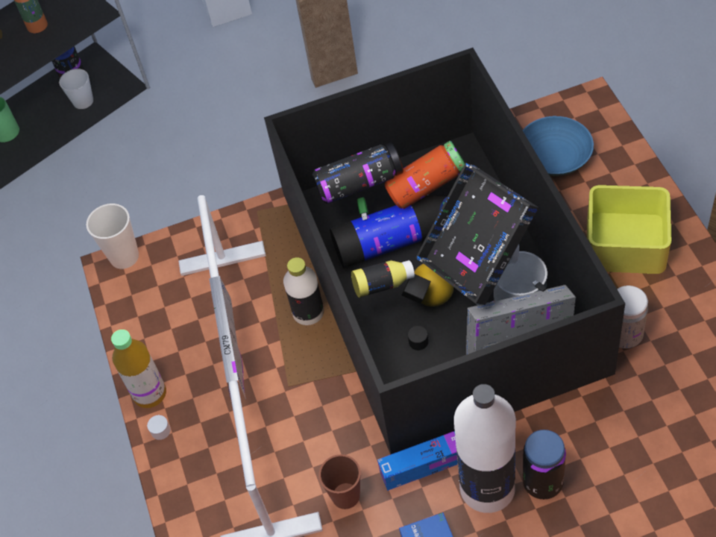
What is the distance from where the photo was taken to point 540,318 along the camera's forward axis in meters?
1.931

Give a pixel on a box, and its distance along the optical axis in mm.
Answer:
[516, 316], 1910 mm

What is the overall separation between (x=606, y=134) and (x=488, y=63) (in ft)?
4.301

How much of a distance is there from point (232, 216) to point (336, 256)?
0.758 feet

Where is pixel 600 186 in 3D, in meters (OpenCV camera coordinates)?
(0.432, -0.147, 2.105)

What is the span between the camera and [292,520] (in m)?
1.874

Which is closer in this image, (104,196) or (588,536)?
(588,536)

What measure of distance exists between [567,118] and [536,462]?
76.9 cm

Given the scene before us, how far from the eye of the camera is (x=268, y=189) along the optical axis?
131.59 inches

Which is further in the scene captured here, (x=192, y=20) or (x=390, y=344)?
(x=192, y=20)

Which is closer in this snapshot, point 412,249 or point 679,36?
point 412,249

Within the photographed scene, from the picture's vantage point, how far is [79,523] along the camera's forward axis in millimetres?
2819

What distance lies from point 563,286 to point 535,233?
18.8 cm

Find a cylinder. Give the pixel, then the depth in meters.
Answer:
(418, 338), 2.021 meters

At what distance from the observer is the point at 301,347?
206.9 centimetres

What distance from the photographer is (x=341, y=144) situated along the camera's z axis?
2.200m

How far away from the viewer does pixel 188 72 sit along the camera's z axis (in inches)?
143.28

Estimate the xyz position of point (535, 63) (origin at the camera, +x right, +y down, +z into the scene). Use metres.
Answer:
(0.529, -0.611, 3.508)

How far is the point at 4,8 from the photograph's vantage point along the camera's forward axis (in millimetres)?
3433
